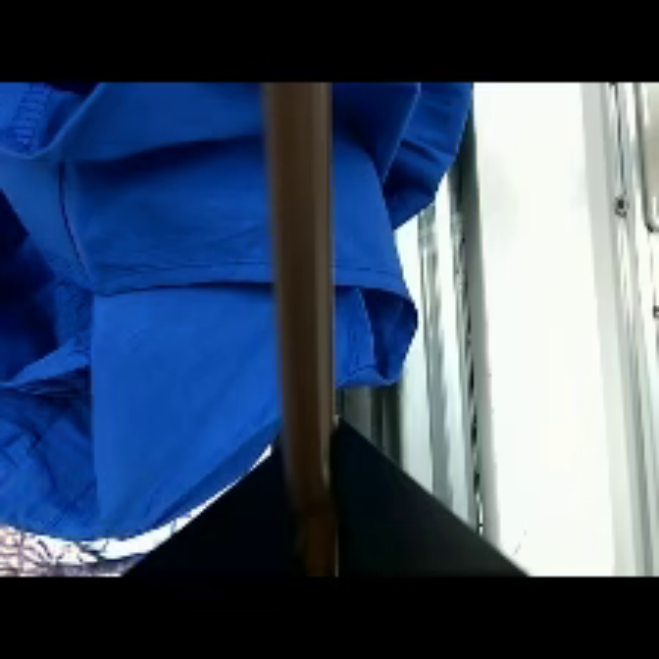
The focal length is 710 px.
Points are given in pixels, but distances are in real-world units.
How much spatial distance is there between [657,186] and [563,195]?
49 mm

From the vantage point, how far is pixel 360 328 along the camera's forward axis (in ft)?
0.865

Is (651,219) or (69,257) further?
(651,219)

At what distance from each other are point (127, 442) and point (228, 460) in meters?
0.038

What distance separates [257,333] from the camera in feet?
0.823

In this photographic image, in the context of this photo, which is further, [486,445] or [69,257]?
[486,445]

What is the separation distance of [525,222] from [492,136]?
44 mm

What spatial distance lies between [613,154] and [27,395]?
0.966 ft

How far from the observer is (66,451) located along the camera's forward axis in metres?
0.263

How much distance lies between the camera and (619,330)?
0.349 metres

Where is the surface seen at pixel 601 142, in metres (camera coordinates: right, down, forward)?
(0.146, -0.099, 0.352)

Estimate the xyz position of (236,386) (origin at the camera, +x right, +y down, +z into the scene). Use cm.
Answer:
(-2.5, 1.6, 24.9)

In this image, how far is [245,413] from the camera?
0.823 ft

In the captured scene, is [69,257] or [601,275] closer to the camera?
[69,257]

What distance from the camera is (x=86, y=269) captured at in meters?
0.230

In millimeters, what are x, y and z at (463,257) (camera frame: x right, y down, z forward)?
(73, -39, 333)

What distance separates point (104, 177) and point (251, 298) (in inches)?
2.48

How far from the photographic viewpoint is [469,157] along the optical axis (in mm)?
335

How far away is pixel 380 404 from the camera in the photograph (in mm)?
322

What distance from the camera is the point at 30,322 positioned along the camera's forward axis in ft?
0.893

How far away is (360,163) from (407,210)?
4.3 cm
